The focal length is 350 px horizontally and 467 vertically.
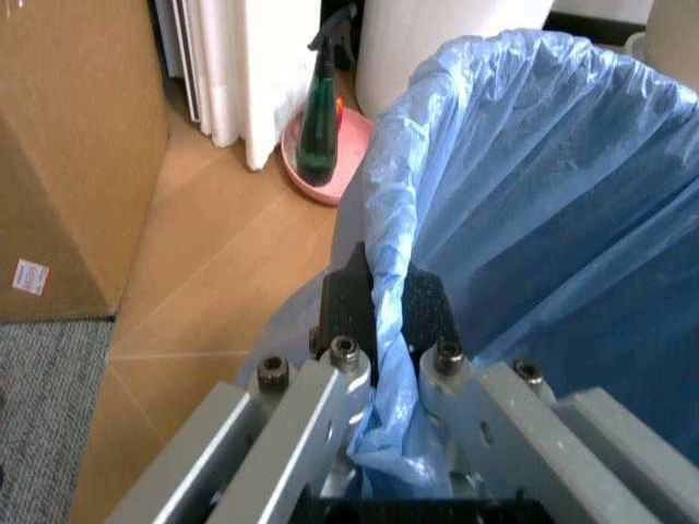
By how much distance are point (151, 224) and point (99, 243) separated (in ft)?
0.461

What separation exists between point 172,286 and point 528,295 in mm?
498

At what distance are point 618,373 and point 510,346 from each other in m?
0.061

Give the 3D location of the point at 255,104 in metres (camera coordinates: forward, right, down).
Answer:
(0.599, -0.157, -0.204)

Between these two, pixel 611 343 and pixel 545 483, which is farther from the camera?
pixel 611 343

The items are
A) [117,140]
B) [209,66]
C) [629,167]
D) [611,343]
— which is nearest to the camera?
[629,167]

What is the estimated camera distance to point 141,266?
0.548 metres

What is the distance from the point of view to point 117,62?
47.4 cm

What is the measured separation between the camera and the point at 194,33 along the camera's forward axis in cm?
58.2

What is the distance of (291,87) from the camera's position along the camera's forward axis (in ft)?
2.238

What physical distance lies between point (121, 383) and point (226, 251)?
0.207 m

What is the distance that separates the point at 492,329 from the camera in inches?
9.65

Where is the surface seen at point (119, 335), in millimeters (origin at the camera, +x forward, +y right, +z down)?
(495, -322, 76)

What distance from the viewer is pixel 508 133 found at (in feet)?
0.554

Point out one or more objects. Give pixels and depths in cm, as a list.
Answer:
- green spray bottle [320,131]: 62.6 cm
- pink dish [341,164]: 71.9 cm

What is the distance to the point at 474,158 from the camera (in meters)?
0.173

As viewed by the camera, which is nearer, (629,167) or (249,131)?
(629,167)

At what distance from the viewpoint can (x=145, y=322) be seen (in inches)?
20.02
